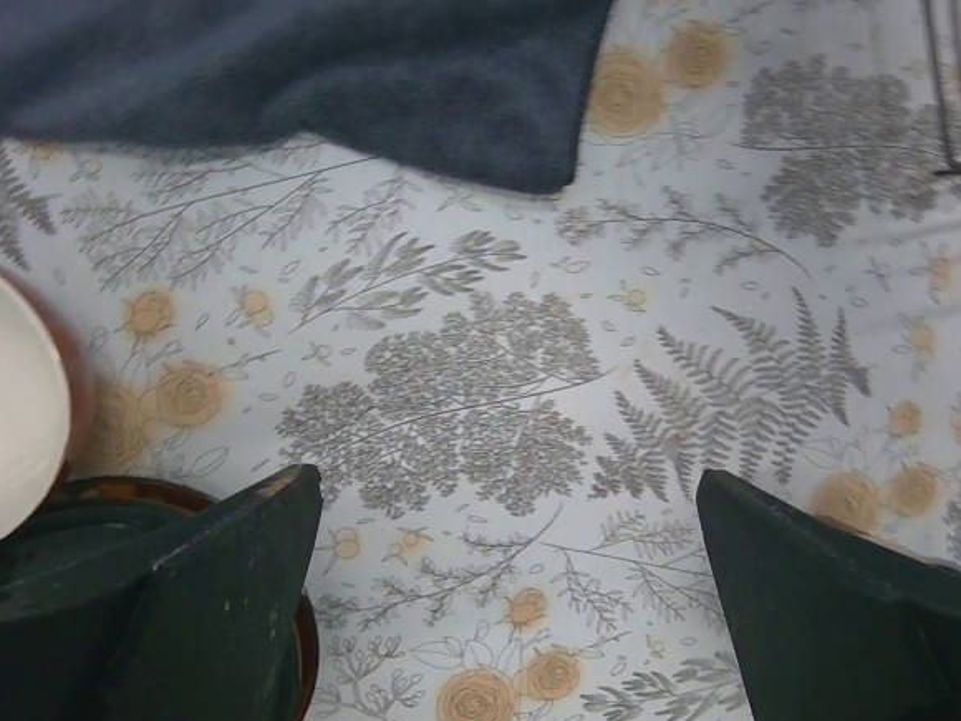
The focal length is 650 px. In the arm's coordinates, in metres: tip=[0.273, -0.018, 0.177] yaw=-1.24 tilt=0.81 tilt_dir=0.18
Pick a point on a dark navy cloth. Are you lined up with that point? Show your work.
Dark navy cloth: pixel (466, 90)
Spot straight below the gripper: (458, 415)
Gap right in the picture ~ 0.003 m
Gap up in the picture ~ 0.142 m
Picture right, in the arm's axes = (cos(yaw), sin(yaw)) = (cos(-1.24), sin(-1.24)) = (0.325, -0.946)
Picture up, in the arm's axes = (-sin(yaw), cos(yaw)) = (0.946, 0.325)
Move = gap right * picture right + gap up * picture up = 0.003 * (0.325, -0.946) + 0.142 * (0.946, 0.325) = (0.135, 0.043) m
Goal = tip + move = (0.273, -0.018) + (0.135, 0.043) = (0.408, 0.025) m
Length of the move = sqrt(0.135**2 + 0.043**2) = 0.142 m
Lined up (within 0.02 m)? 0.142 >= 0.02, so no
